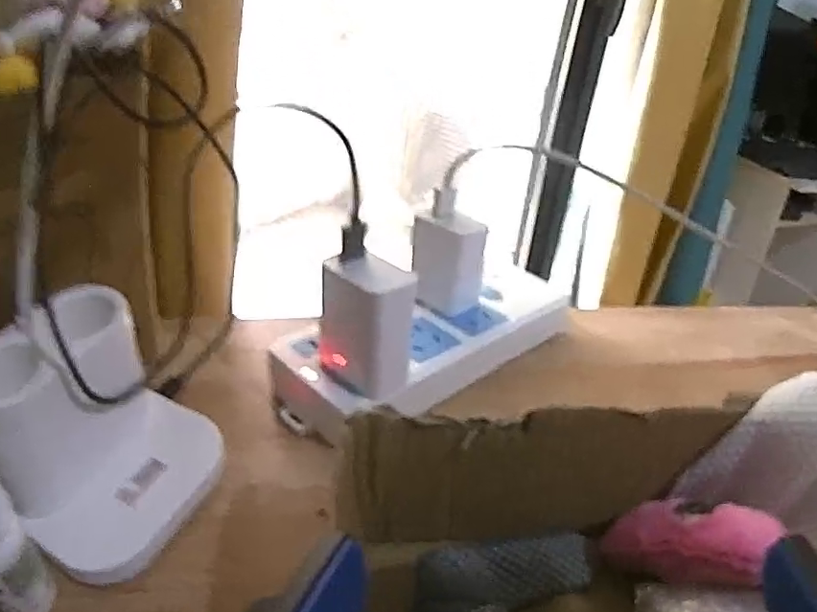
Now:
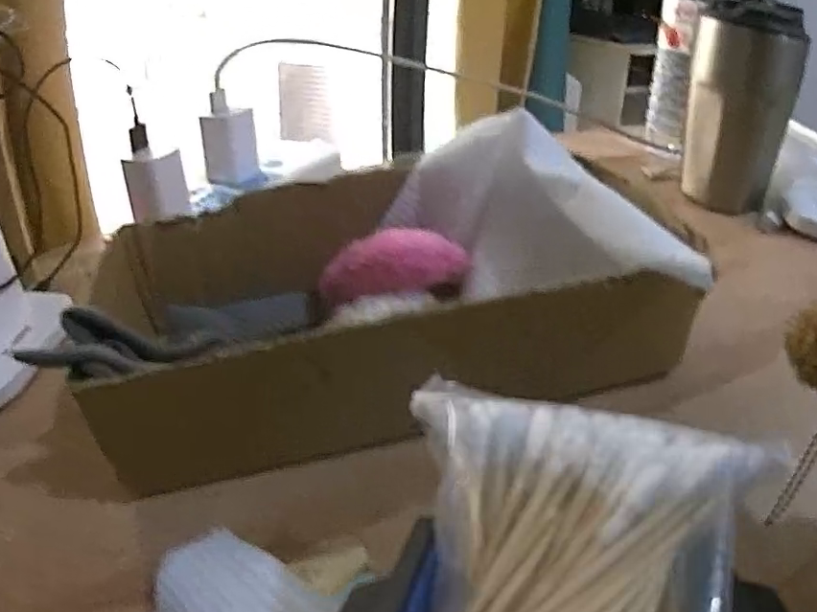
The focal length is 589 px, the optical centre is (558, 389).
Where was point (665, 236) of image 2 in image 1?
out of view
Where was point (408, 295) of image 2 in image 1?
[750, 599]
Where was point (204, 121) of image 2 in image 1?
[422, 222]
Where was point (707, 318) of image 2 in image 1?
out of view
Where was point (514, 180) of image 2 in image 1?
out of view
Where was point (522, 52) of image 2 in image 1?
[691, 171]
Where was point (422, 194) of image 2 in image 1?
[749, 450]
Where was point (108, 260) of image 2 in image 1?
[341, 477]
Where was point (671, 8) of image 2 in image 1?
out of view
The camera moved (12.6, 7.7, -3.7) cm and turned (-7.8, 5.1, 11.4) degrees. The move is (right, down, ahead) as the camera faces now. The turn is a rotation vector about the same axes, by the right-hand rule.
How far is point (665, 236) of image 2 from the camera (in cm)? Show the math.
In image 1: out of view, so can't triangulate
Depth ≈ 21.8 cm
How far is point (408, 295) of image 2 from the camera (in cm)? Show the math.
In image 1: (750, 599)
Lens distortion: too large to triangulate
Depth ≈ 25.0 cm
